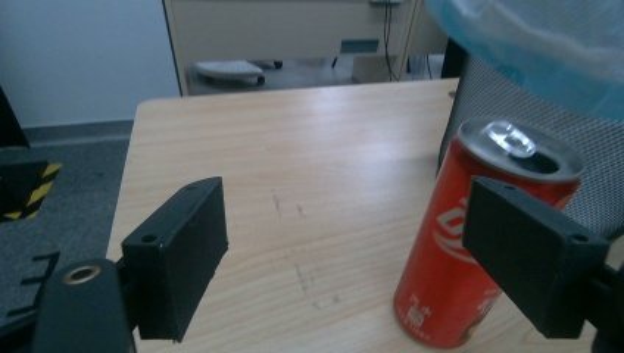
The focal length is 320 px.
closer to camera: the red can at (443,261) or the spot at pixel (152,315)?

the spot at pixel (152,315)

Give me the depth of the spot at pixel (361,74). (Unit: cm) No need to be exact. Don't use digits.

two hundred thirty centimetres

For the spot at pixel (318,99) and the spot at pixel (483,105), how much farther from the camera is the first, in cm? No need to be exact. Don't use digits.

twenty-six centimetres

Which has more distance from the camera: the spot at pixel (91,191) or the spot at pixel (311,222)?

the spot at pixel (91,191)

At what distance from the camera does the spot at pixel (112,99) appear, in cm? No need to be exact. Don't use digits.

one hundred forty-four centimetres

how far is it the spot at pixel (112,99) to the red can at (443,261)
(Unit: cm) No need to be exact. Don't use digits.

one hundred sixty-five centimetres

